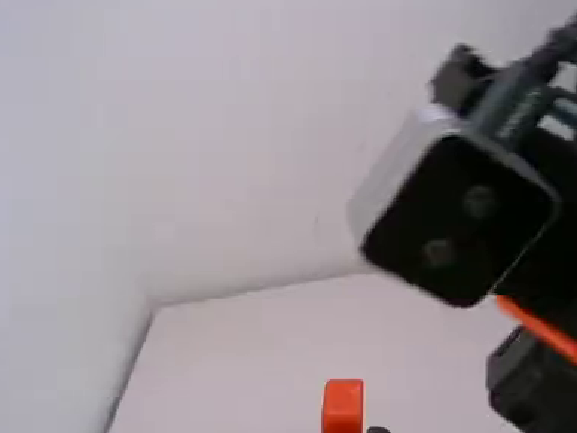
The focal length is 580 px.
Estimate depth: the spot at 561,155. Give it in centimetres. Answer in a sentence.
From the viewpoint of this photo, the spot at 561,155 is 14.9 cm away.
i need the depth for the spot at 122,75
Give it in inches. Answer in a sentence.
The camera sees the spot at 122,75 at a depth of 33.7 in.
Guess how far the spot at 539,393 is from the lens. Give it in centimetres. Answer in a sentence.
The spot at 539,393 lies at roughly 15.3 cm from the camera.
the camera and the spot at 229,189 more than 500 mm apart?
Yes.
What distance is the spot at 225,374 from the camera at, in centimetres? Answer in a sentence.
The spot at 225,374 sits 78.2 cm from the camera.
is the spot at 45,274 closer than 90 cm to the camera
Yes.
